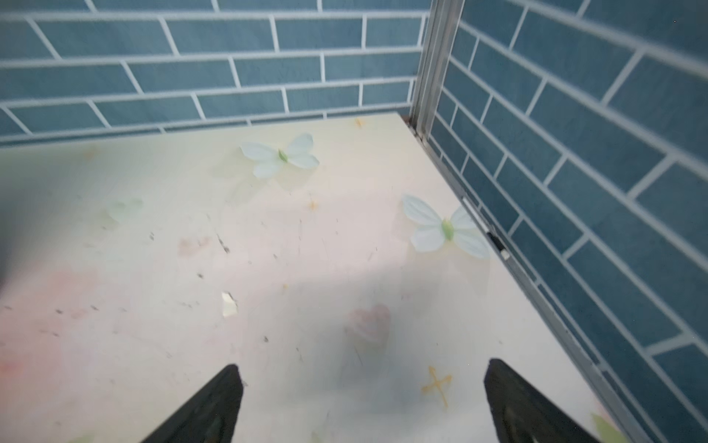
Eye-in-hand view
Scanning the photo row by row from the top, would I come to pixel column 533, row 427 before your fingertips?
No.
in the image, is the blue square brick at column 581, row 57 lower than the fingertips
No.
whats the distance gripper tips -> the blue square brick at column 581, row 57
312 mm.
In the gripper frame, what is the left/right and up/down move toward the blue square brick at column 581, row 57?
Right 203 mm; up 116 mm.
